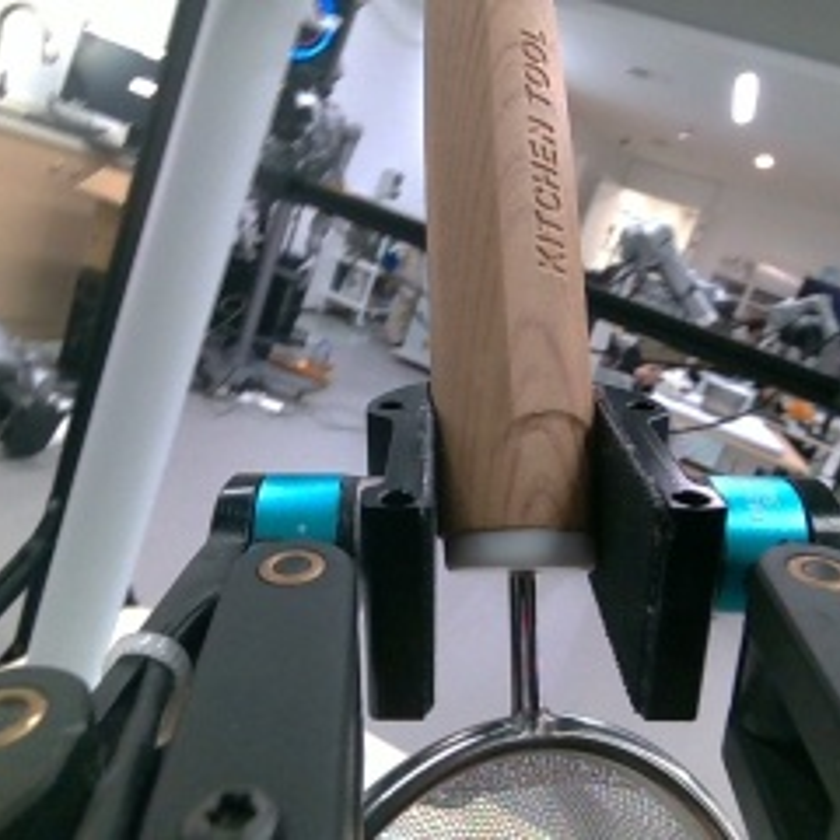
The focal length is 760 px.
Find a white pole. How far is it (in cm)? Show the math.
Location: (239, 64)
Edges: (119, 317), (202, 342)
Size in the image = sqrt((202 - 119)^2 + (342 - 317)^2) = 87 px
Physical size ≈ 1.9 cm
Distance = focal length * physical size / size in the image = 760 * 1.9 / 87 = 16.6 cm
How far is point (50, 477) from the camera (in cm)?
207.4
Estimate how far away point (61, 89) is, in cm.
309.1
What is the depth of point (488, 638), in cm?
214.3
